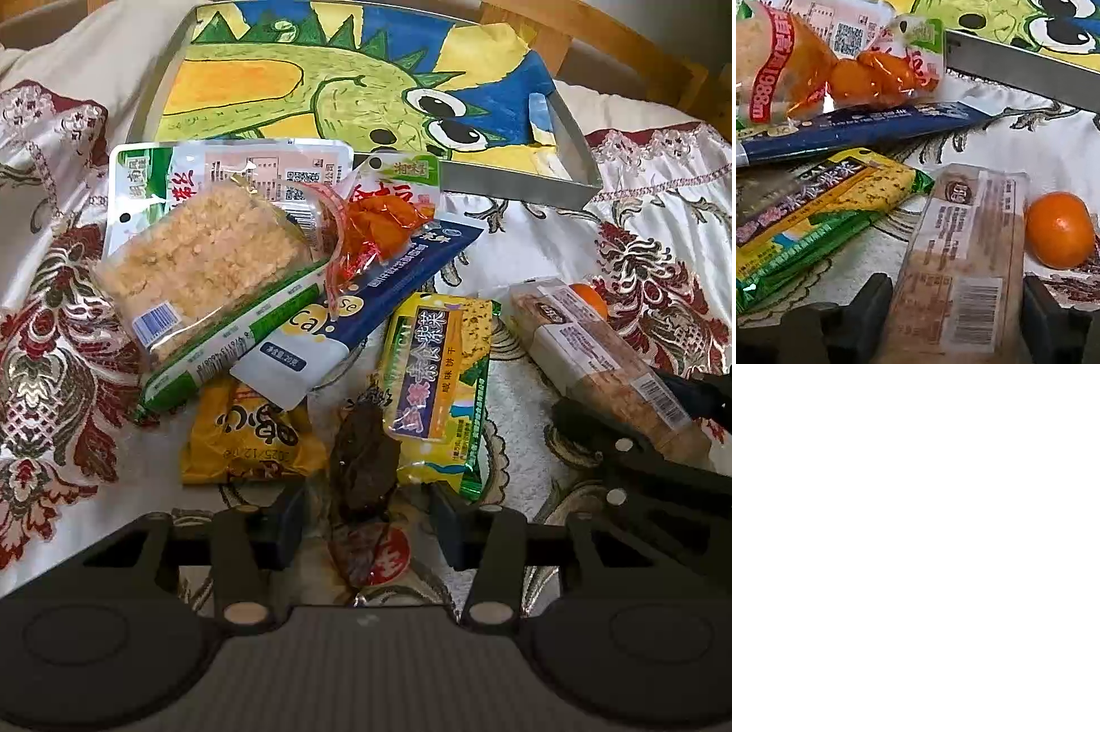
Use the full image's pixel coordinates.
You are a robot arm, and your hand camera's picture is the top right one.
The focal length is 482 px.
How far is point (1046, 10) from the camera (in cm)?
35.0
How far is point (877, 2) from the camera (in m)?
0.29
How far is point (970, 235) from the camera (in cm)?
14.1
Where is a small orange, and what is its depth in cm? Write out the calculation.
Pixel: (1059, 230)
Opposite edges: (1060, 191), (1060, 270)
Span in the image = 270 − 191 = 79 px
Physical span ≈ 3.3 cm
Depth = focal length × physical span / span in the image = 482 × 3.3 / 79 = 20.1 cm
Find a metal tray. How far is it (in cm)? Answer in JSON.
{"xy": [1078, 96], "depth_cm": 28.0}
